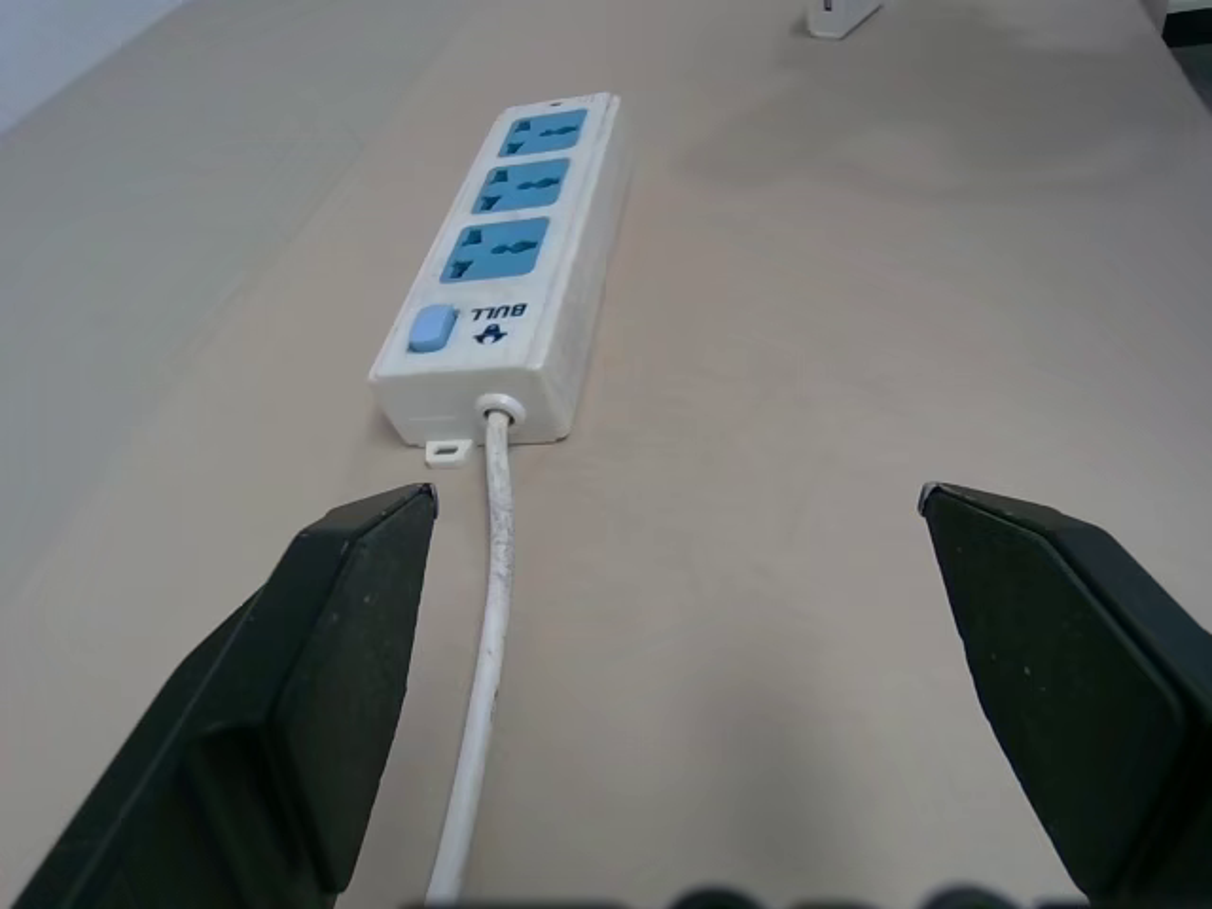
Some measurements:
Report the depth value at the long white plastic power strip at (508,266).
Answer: about 24.3 centimeters
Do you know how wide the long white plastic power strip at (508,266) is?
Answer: about 6.4 centimeters
